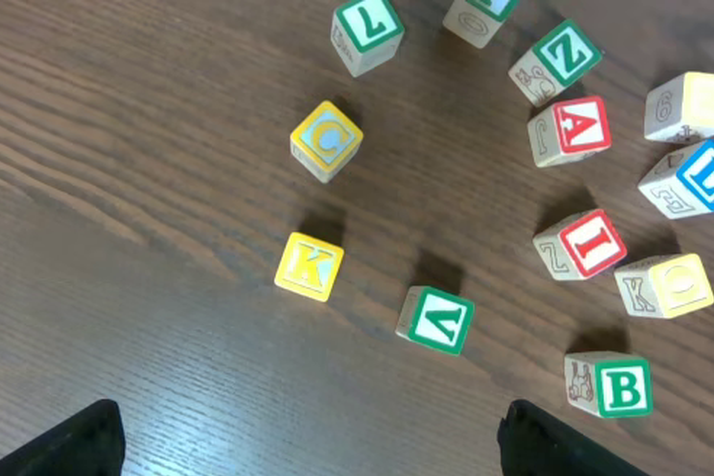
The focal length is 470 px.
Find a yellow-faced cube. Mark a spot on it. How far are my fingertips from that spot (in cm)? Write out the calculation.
Where the fingertips would meet: pixel (303, 428), depth ≈ 9.5 cm
Yellow-faced cube: pixel (309, 266), depth ≈ 25.0 cm
Forward = object depth - fingertip depth = 25.0 - 9.5 = 15.5 cm
Right of the fingertips ≈ 0.2 cm
Down from the fingertips ≈ -3.1 cm
Total distance = sqrt(forward^2 + right^2 + down^2) = sqrt(15.5^2 + 0.2^2 + (-3.1)^2) = 15.8 cm
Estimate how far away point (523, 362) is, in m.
0.281
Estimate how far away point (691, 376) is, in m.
0.282
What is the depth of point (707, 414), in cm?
28.1
